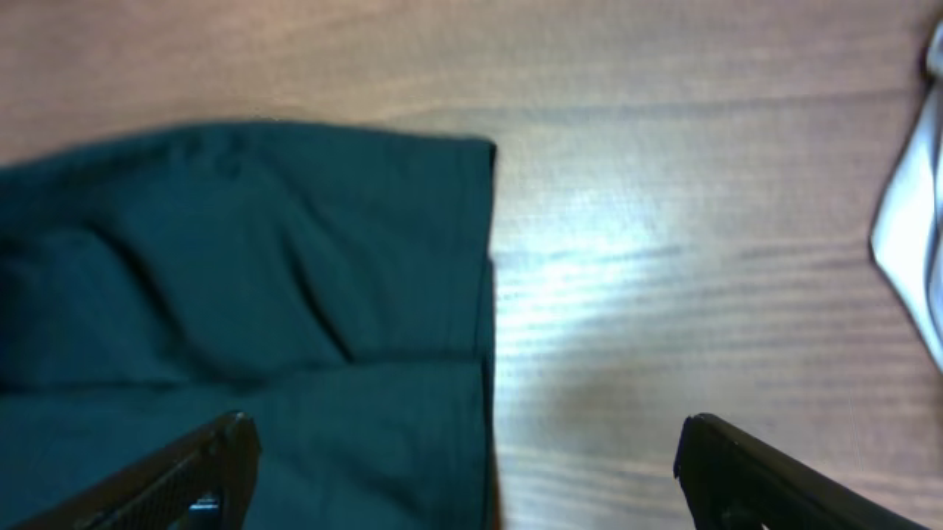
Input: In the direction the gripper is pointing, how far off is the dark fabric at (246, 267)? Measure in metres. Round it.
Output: roughly 0.24 m
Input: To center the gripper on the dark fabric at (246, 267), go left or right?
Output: left
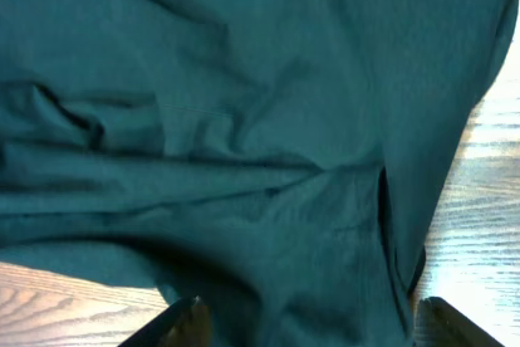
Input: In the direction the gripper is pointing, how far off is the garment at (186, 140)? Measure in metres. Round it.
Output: roughly 0.18 m
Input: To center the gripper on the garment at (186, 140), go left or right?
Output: left
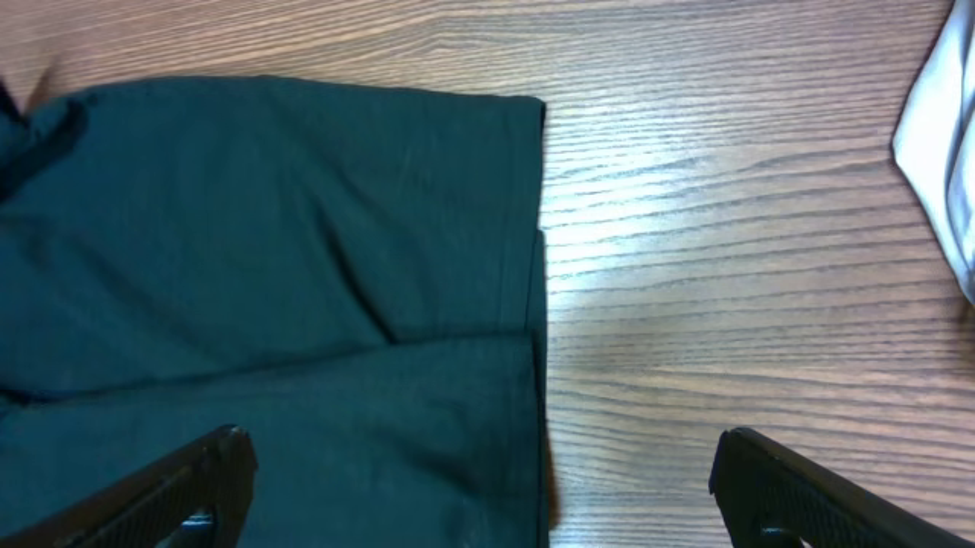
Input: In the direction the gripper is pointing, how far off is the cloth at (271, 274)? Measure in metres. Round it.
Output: roughly 0.23 m
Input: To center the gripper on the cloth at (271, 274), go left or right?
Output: left
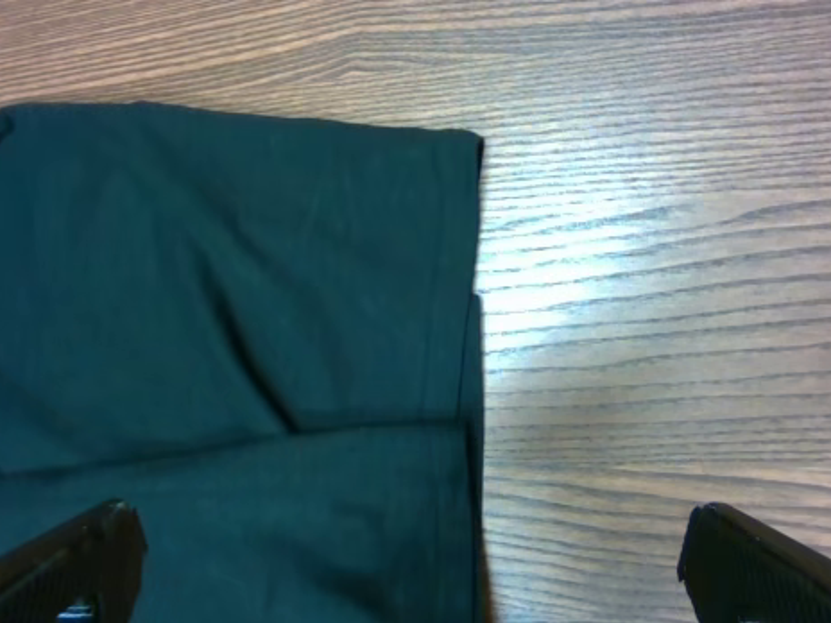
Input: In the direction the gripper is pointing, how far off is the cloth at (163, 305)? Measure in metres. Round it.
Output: roughly 0.22 m
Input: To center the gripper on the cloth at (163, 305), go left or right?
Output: left
